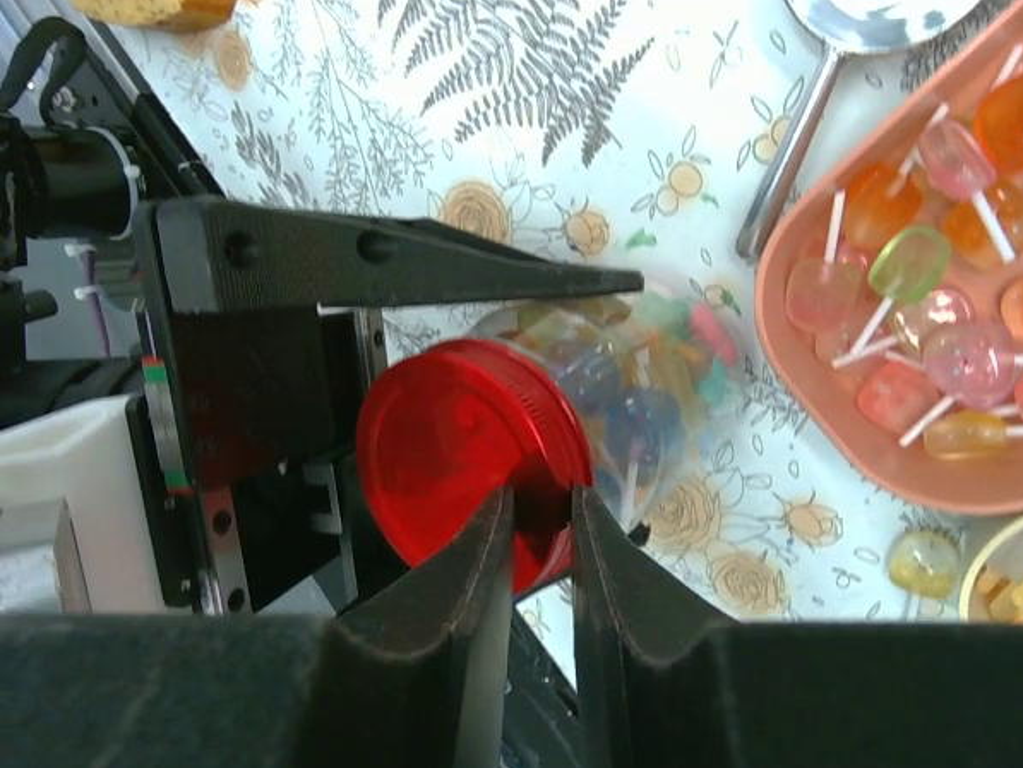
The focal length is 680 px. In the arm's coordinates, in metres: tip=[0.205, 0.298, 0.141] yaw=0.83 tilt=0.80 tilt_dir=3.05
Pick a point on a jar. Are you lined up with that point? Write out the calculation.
Jar: at (600, 391)
Going straight down, the gripper lands at: (542, 502)
Offset right in the picture ~ 0.000 m
Offset up in the picture ~ 0.021 m
Picture right, in the arm's axes = (cos(yaw), sin(yaw)) = (cos(0.83), sin(0.83)) = (0.675, 0.738)
Picture up, in the arm's axes = (-sin(yaw), cos(yaw)) = (-0.738, 0.675)
Move = offset right * picture right + offset up * picture up = 0.000 * (0.675, 0.738) + 0.021 * (-0.738, 0.675) = (-0.015, 0.014) m
Target = tip + move = (0.205, 0.298) + (-0.015, 0.014) = (0.190, 0.312) m
Length of the move = sqrt((-0.015)**2 + 0.014**2) = 0.021 m
Lined up (within 0.02 m)? 0.021 >= 0.02, so no
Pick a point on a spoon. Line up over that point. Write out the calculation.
Spoon: at (854, 26)
Going straight down, the gripper lands at: (542, 502)
Offset right in the picture ~ 0.037 m
Offset up in the picture ~ 0.114 m
Picture right, in the arm's axes = (cos(yaw), sin(yaw)) = (cos(0.83), sin(0.83)) = (0.675, 0.738)
Picture up, in the arm's axes = (-sin(yaw), cos(yaw)) = (-0.738, 0.675)
Move = offset right * picture right + offset up * picture up = 0.037 * (0.675, 0.738) + 0.114 * (-0.738, 0.675) = (-0.059, 0.104) m
Target = tip + move = (0.205, 0.298) + (-0.059, 0.104) = (0.146, 0.402) m
Length of the move = sqrt((-0.059)**2 + 0.104**2) = 0.120 m
Already lined up (within 0.02 m)? 0.120 >= 0.02, so no
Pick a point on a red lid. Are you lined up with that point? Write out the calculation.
Red lid: at (463, 420)
Going straight down, the gripper lands at: (542, 502)
Offset right in the picture ~ -0.023 m
Offset up in the picture ~ 0.016 m
Picture right, in the arm's axes = (cos(yaw), sin(yaw)) = (cos(0.83), sin(0.83)) = (0.675, 0.738)
Picture up, in the arm's axes = (-sin(yaw), cos(yaw)) = (-0.738, 0.675)
Move = offset right * picture right + offset up * picture up = -0.023 * (0.675, 0.738) + 0.016 * (-0.738, 0.675) = (-0.027, -0.006) m
Target = tip + move = (0.205, 0.298) + (-0.027, -0.006) = (0.178, 0.292) m
Length of the move = sqrt((-0.027)**2 + (-0.006)**2) = 0.028 m
Lined up (within 0.02 m)? 0.028 >= 0.02, so no
